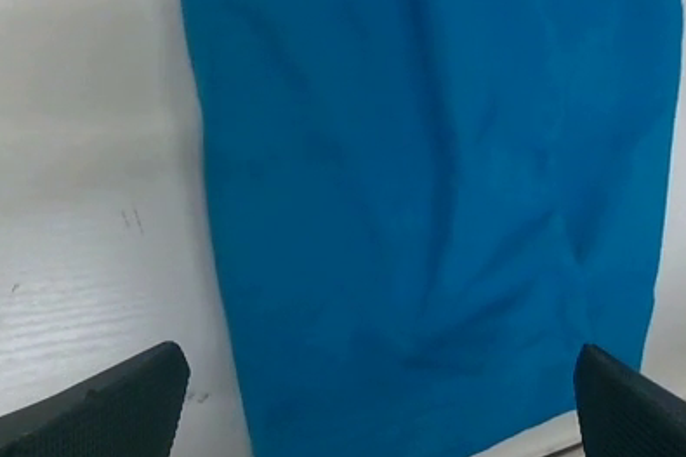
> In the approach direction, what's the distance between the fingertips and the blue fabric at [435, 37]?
About 4.8 inches.
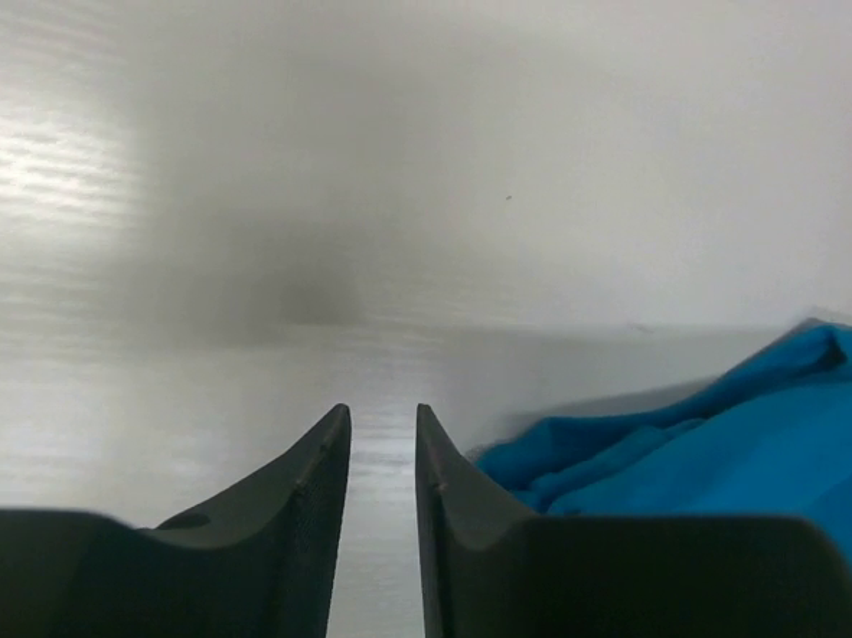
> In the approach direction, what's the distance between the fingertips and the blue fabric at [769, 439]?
About 1.1 inches.
